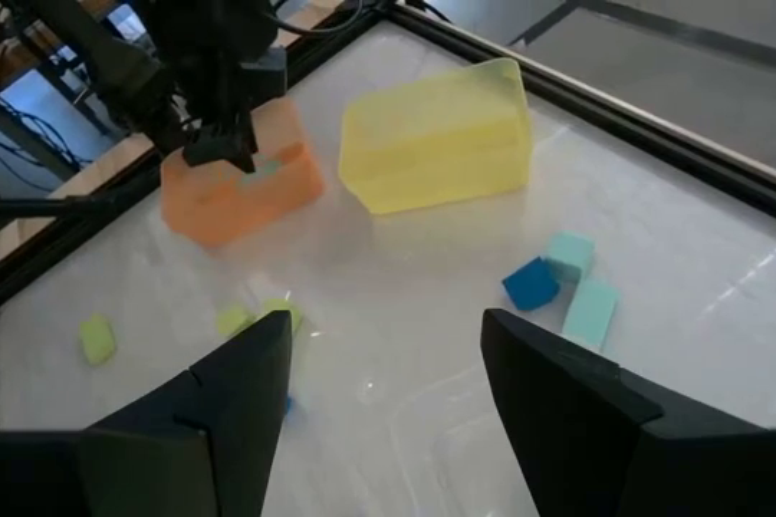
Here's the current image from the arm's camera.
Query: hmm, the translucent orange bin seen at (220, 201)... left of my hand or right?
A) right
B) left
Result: B
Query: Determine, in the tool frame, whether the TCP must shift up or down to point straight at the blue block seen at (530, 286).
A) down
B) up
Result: A
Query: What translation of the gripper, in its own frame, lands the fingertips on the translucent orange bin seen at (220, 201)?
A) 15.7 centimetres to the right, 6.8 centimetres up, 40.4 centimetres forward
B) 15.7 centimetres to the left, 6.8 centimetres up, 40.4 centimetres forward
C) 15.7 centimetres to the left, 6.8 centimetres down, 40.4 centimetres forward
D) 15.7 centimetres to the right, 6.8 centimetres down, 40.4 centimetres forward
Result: C
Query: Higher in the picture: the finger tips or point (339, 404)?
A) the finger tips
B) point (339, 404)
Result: A
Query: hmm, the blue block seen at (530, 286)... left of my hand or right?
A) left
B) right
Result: B
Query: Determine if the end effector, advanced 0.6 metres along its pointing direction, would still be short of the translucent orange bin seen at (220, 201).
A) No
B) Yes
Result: A
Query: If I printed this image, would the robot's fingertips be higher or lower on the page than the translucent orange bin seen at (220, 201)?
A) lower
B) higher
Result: A
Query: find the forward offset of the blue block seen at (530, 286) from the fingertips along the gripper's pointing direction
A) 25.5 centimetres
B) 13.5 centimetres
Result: A
